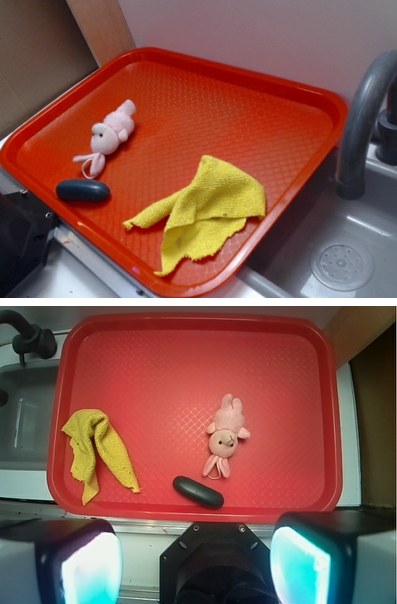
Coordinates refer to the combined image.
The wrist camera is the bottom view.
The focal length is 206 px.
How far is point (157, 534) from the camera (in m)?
0.29
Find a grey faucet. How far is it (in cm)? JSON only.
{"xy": [28, 334], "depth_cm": 29.1}
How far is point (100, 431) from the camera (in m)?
0.27
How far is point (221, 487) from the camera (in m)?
0.29
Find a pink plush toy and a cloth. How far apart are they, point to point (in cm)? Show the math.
Pink plush toy: at (225, 433), depth ~ 27.5 cm
Cloth: at (115, 454), depth ~ 28.2 cm
Difference in the image plane ~ 15.4 cm
Depth difference = 28.2 - 27.5 = 0.7 cm
Distance = sqrt(difference in the image plane**2 + depth difference**2) = sqrt(15.4**2 + 0.7**2) = 15.4 cm
